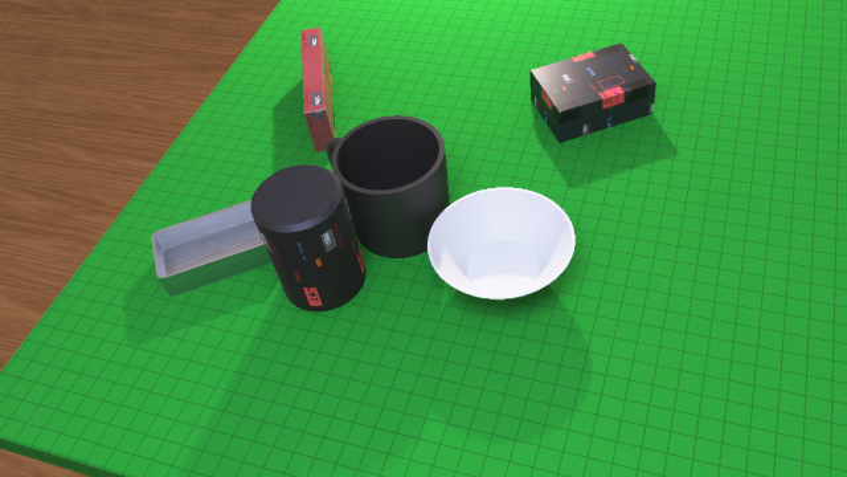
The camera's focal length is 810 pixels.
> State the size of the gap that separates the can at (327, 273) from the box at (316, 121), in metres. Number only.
0.13
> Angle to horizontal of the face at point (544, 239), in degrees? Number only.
50
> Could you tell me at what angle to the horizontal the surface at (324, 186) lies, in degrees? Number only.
0
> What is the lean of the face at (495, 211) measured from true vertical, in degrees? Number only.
38
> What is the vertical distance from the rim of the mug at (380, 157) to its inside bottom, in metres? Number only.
0.08
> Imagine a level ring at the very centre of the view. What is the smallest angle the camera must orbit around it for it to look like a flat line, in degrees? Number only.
48
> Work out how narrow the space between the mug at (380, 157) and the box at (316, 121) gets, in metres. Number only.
0.06
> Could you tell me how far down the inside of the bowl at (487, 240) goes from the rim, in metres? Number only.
0.03
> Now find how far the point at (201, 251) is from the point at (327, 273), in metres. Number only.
0.17
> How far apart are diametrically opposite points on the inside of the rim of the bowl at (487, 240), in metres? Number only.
0.12
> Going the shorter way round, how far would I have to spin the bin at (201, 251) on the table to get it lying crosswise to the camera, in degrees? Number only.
19
